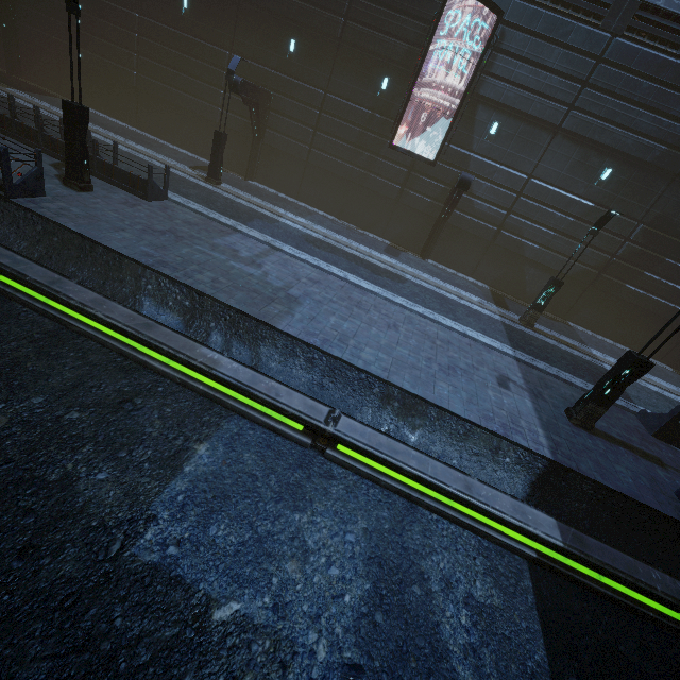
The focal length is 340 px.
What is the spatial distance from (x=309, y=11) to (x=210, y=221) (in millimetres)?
13414

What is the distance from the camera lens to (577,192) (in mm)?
17750

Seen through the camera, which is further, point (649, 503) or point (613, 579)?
point (649, 503)

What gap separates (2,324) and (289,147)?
17899 mm

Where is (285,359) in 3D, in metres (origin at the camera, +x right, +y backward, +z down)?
(-1.38, -8.56, 0.50)

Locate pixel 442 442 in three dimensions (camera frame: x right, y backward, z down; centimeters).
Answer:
(248, -821, 248)

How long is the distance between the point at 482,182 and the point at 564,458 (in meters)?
15.5

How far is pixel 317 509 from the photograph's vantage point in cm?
616

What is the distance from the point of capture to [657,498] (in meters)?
8.26

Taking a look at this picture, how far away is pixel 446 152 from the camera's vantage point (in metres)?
18.4

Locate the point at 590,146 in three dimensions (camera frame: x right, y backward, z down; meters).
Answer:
(12.38, -16.83, -9.60)

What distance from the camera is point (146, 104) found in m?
21.9

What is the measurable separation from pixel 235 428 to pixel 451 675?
5212 mm

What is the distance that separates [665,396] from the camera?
15.0 meters

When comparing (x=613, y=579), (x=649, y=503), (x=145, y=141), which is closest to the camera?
(x=613, y=579)

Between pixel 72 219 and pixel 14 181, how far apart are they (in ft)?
5.93

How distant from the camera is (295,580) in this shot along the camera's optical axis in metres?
5.11

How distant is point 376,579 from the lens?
553 cm

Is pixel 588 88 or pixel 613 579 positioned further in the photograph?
pixel 588 88

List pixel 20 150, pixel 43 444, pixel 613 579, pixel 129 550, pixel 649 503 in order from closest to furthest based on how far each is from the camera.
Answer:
pixel 129 550 → pixel 43 444 → pixel 613 579 → pixel 649 503 → pixel 20 150

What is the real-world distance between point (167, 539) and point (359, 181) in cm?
1992

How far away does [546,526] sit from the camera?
676 cm

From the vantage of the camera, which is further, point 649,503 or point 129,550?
point 649,503
